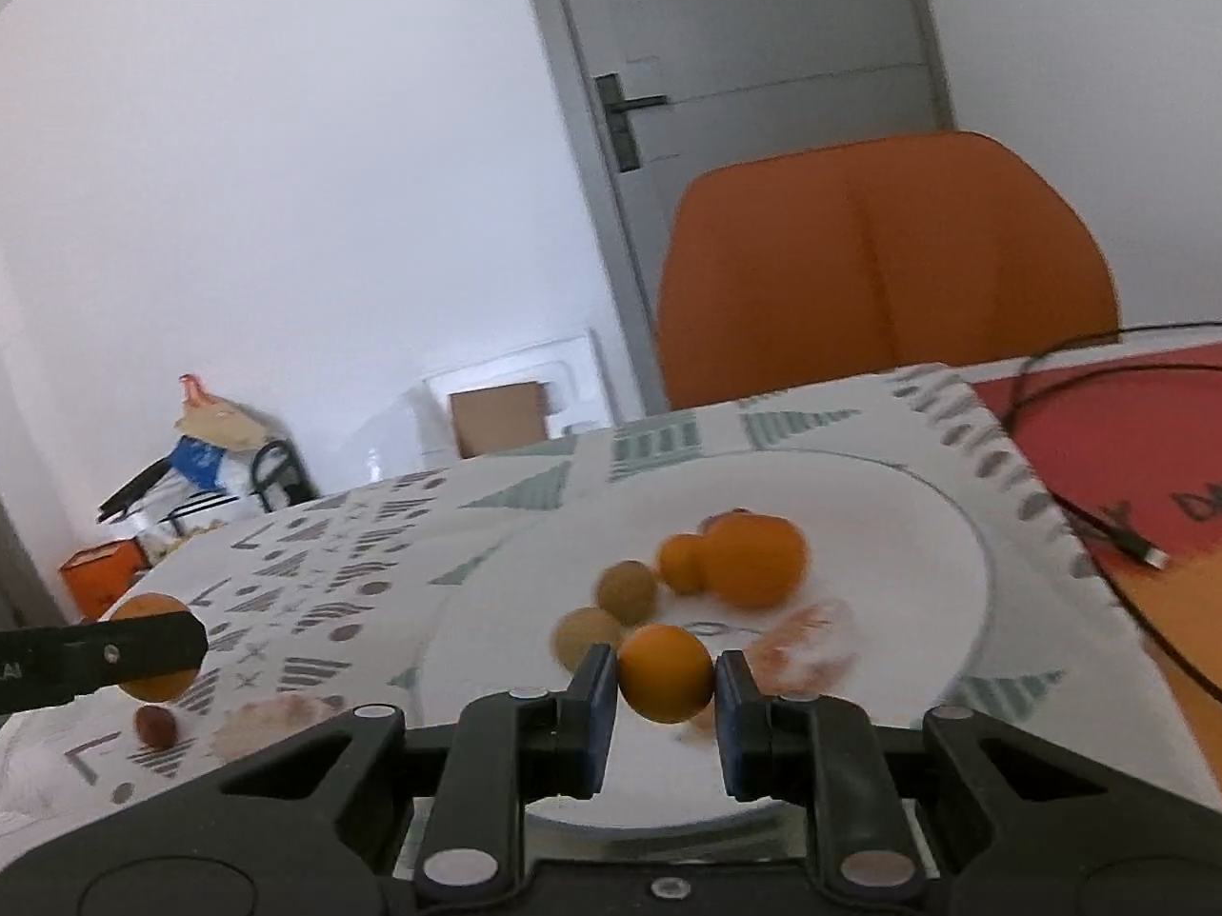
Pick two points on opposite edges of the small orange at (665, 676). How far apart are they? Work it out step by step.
Actual span: about 1.9 cm
Edges: (665, 625), (665, 724)
Span in pixels = 724 - 625 = 99 px
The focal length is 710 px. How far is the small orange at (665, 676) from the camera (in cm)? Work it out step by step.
Distance from the camera = focal length * actual span / span in pixels = 710 * 1.9 / 99 = 13.6 cm
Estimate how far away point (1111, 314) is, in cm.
60.3
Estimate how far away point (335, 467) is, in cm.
187.7
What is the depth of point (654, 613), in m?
0.298
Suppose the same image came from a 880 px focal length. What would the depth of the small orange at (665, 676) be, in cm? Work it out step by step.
Distance from the camera = focal length * actual span / span in pixels = 880 * 1.9 / 99 = 16.9 cm
